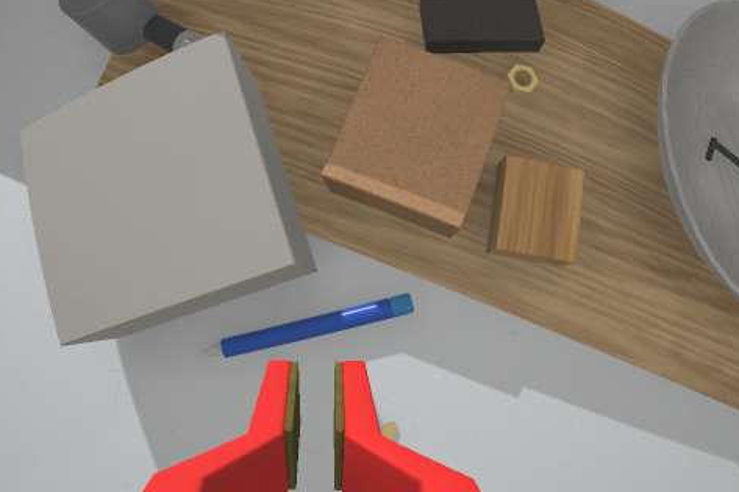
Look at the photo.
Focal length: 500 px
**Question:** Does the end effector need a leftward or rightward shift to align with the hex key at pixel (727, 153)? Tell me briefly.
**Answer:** For the hex key at pixel (727, 153), it's right.

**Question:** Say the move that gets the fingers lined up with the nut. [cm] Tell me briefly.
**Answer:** It needs 11.4 cm right and 7.2 cm up.

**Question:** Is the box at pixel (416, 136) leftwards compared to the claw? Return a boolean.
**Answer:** False

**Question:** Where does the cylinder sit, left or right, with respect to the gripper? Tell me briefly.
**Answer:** The cylinder? left.

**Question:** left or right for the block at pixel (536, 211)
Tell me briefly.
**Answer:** Confirmed: right.

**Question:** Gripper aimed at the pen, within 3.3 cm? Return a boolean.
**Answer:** False

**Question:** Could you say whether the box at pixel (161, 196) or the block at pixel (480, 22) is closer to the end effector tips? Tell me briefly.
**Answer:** The box.

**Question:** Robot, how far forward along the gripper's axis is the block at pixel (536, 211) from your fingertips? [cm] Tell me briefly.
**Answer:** Something like 11.6 cm.

